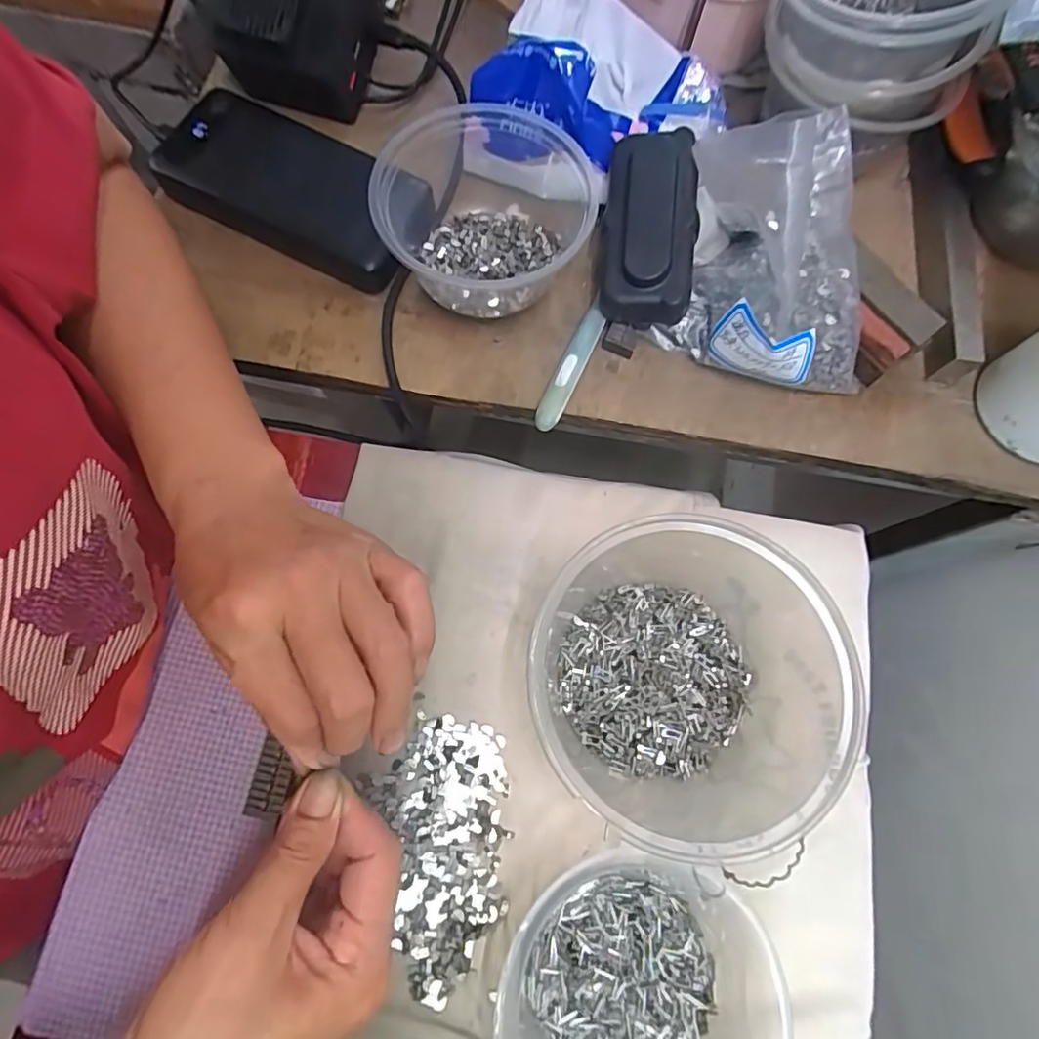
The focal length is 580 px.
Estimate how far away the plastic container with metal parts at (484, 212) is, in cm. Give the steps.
Edges: (368, 206), (599, 206)
Actual size ≈ 12.8 cm
Size in the image = 599 - 368 = 231 px
Distance = focal length * actual size / size in the image = 580 * 12.8 / 231 = 32.1 cm
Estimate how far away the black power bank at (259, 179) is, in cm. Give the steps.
Edges: (155, 148), (398, 266)
Actual size ≈ 16.3 cm
Size in the image = sqrt((398 - 155)^2 + (266 - 148)^2) = 270 px
Distance = focal length * actual size / size in the image = 580 * 16.3 / 270 = 35.0 cm
